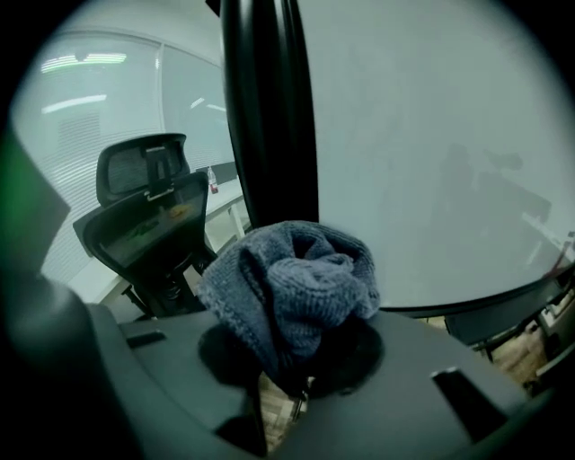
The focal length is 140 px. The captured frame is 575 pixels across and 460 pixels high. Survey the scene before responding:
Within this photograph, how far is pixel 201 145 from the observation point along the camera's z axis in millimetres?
1110

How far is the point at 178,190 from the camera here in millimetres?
364

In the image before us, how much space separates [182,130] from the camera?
0.88 metres

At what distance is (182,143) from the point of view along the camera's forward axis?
0.32 m

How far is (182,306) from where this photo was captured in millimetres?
512

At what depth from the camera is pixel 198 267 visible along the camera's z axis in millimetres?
558

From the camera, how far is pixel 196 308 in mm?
530

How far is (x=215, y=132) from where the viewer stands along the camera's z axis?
1.22m

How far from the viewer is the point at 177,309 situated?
49.5 cm
